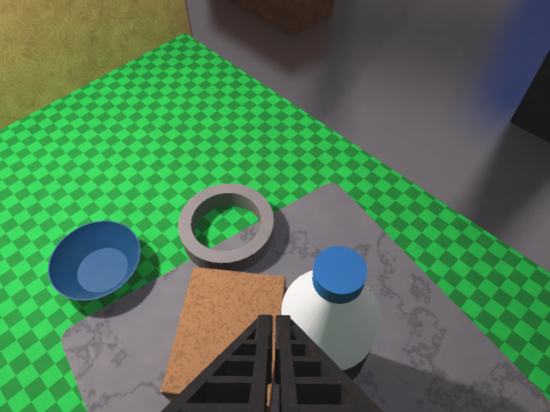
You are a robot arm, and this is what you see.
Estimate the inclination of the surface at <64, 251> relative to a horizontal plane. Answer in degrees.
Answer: 54°
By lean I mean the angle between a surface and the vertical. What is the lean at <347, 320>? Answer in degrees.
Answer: 27°
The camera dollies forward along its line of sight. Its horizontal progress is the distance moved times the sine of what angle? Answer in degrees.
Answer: 36°
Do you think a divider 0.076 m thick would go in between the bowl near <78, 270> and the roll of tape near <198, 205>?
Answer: No
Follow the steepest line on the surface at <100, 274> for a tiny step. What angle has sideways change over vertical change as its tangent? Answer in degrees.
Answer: 90°
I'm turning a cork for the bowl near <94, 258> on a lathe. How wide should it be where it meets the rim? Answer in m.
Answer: 0.090 m
